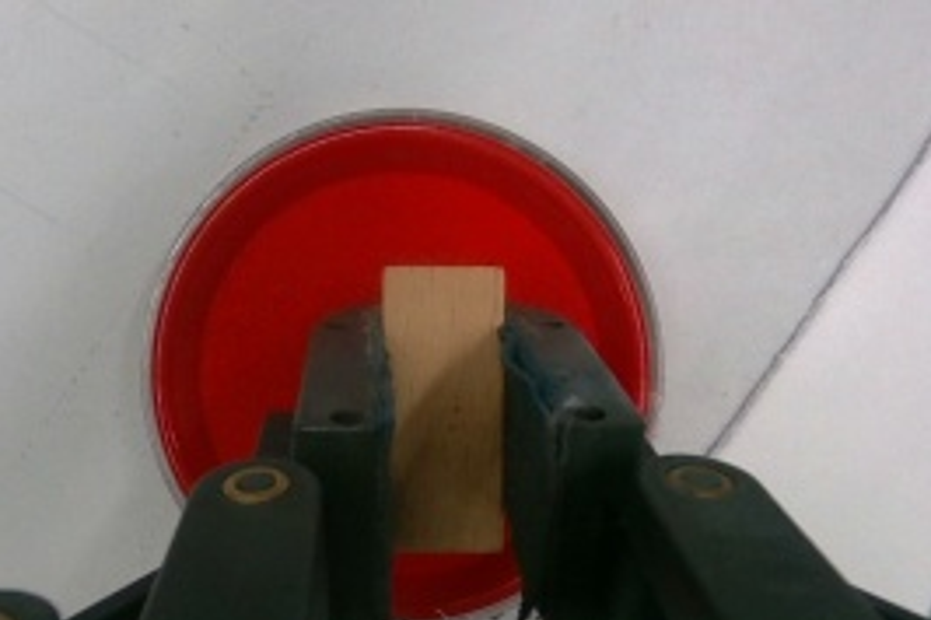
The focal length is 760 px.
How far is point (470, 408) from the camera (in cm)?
9.3
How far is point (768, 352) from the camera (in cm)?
12.7
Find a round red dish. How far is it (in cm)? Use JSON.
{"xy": [390, 187], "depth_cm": 11.5}
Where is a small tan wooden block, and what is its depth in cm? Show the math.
Position in the image: (442, 302)
Edge pixels: (442, 267), (442, 551)
Size in pixels = 551 - 267 = 284 px
True size ≈ 3.6 cm
Distance = focal length × true size / size in pixels = 760 × 3.6 / 284 = 9.6 cm
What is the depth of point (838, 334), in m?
0.126
